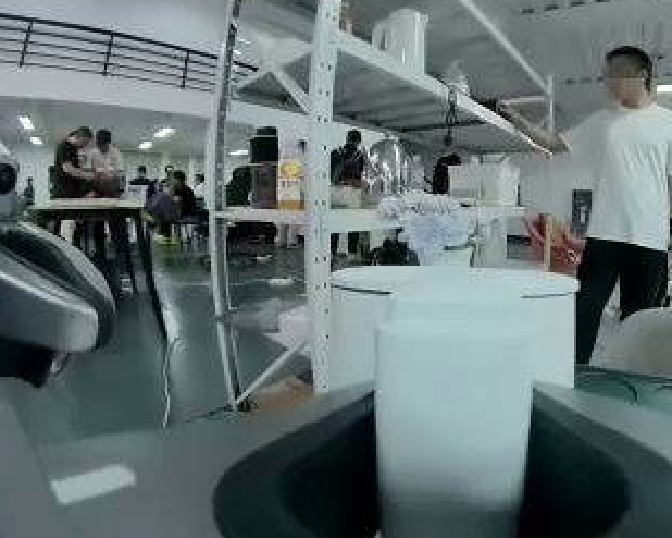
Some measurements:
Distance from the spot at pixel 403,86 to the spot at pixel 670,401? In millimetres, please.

1027 millimetres.

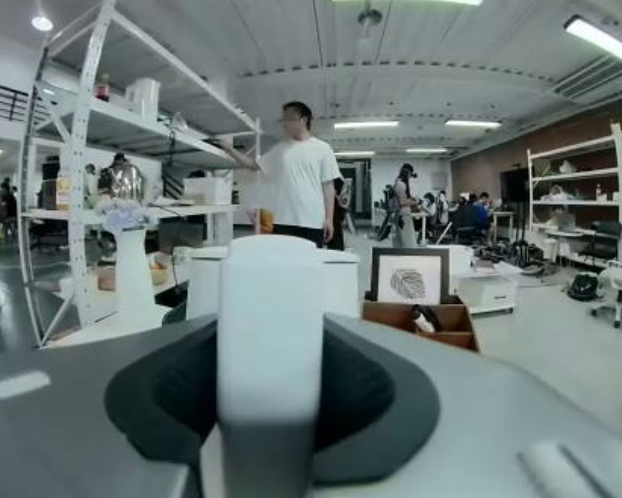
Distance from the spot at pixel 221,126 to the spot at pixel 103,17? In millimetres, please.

1722 millimetres.

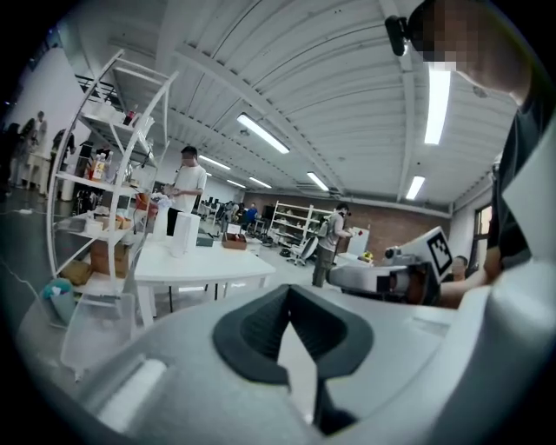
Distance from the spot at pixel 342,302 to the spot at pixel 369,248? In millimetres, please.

4839 millimetres.

